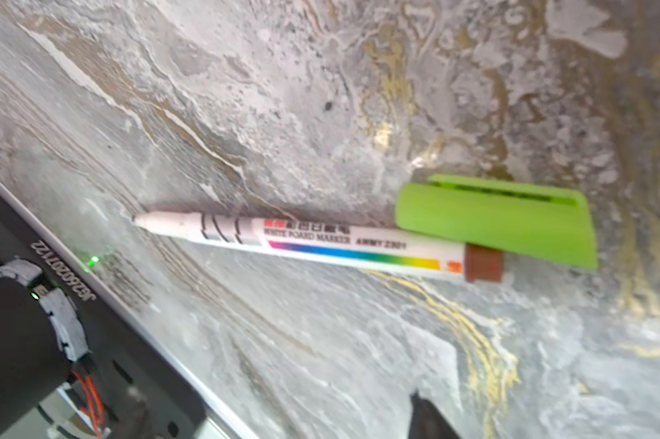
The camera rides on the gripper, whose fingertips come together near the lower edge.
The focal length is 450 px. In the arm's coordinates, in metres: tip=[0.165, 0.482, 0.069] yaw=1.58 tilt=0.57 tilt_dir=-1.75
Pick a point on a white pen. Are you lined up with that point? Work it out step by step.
White pen: pixel (374, 249)
Spot straight below the gripper: (367, 291)
Error right in the image ≈ 0.005 m
Error up in the image ≈ 0.021 m
Image right, in the arm's axes = (cos(yaw), sin(yaw)) = (cos(1.58), sin(1.58)) = (-0.009, 1.000)
Image up, in the arm's axes = (-sin(yaw), cos(yaw)) = (-1.000, -0.009)
Move = error right · image right + error up · image up = 0.005 · (-0.009, 1.000) + 0.021 · (-1.000, -0.009) = (-0.021, 0.005) m
Target = tip + move = (0.165, 0.482) + (-0.021, 0.005) = (0.144, 0.487) m
Distance to move = √((-0.021)² + 0.005²) = 0.022 m
Lined up (within 0.02 m)? 0.022 ≥ 0.02, so no
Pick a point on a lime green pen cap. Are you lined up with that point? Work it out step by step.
Lime green pen cap: pixel (516, 218)
Spot straight below the gripper: (367, 291)
Error right in the image ≈ 0.035 m
Error up in the image ≈ 0.038 m
Image right, in the arm's axes = (cos(yaw), sin(yaw)) = (cos(1.58), sin(1.58)) = (-0.009, 1.000)
Image up, in the arm's axes = (-sin(yaw), cos(yaw)) = (-1.000, -0.009)
Move = error right · image right + error up · image up = 0.035 · (-0.009, 1.000) + 0.038 · (-1.000, -0.009) = (-0.038, 0.035) m
Target = tip + move = (0.165, 0.482) + (-0.038, 0.035) = (0.127, 0.517) m
Distance to move = √((-0.038)² + 0.035²) = 0.052 m
Lined up (within 0.02 m)? 0.052 ≥ 0.02, so no
